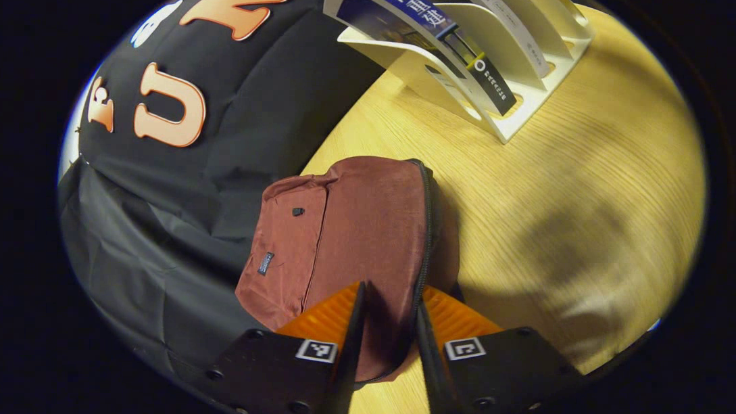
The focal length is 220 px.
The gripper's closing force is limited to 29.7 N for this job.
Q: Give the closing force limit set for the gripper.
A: 29.7 N
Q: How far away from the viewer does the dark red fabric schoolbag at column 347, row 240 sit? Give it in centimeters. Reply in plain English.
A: 20.4 centimeters.
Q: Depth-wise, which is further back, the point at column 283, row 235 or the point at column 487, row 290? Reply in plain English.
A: The point at column 283, row 235 is the more distant one.
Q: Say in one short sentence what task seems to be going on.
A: The gripper seems to be reaching to grasp a dark red bag.
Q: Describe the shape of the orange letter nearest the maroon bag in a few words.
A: Like a letter U
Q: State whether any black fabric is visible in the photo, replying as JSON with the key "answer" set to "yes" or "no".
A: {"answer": "yes"}
